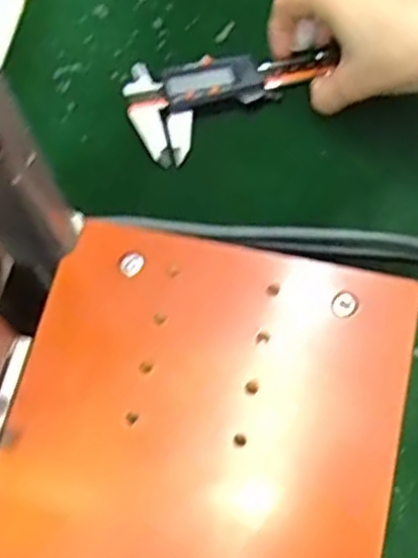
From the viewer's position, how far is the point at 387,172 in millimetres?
420

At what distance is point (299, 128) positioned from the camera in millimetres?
439

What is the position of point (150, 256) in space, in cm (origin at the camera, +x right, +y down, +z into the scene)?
(-2.3, -0.8, 28.1)

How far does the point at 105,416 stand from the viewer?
0.255 meters

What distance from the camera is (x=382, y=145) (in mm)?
427

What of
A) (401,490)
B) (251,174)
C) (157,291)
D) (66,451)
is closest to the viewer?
(66,451)

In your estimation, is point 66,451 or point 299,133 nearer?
point 66,451

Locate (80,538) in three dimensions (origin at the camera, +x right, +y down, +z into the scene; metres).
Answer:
(-0.044, 0.088, 0.234)

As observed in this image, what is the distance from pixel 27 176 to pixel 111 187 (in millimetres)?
180

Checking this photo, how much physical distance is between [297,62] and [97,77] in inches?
4.91

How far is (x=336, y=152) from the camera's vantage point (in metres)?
0.430

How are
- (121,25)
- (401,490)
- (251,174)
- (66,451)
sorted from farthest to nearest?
(121,25) > (251,174) > (401,490) > (66,451)

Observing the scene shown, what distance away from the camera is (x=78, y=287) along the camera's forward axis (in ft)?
0.908

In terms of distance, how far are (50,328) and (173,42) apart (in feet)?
0.876

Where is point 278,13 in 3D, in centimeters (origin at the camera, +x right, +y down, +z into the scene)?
(4.1, -15.3, 42.7)

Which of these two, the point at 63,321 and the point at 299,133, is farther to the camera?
the point at 299,133

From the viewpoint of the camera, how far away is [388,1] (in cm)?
36.9

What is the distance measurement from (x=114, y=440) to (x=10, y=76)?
29.8cm

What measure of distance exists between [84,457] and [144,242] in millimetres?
87

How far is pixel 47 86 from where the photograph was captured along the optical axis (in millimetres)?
463

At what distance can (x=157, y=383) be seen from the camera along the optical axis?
26.0cm

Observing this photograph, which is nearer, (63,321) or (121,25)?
(63,321)
